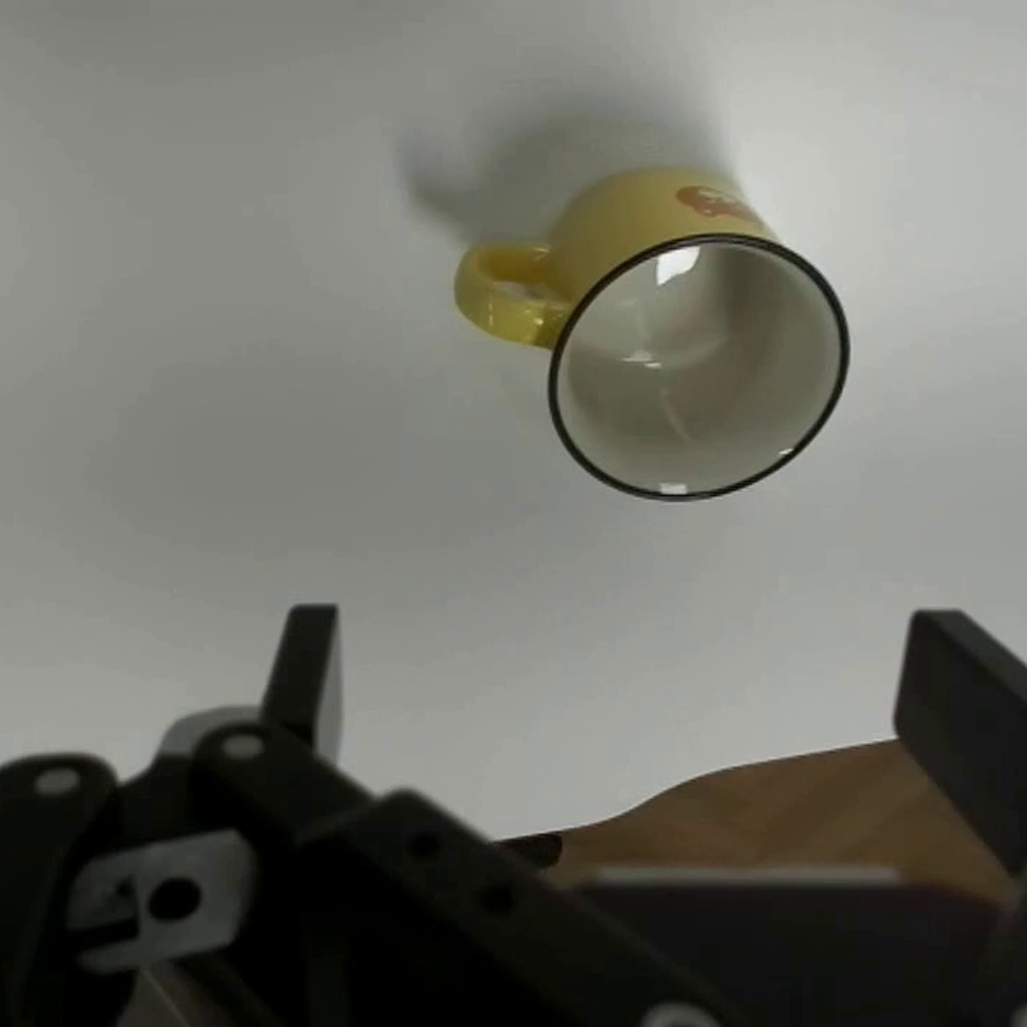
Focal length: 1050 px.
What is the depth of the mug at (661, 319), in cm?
37.5
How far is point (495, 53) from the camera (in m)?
0.354
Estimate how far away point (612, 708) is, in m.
0.558
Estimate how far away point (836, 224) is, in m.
0.395
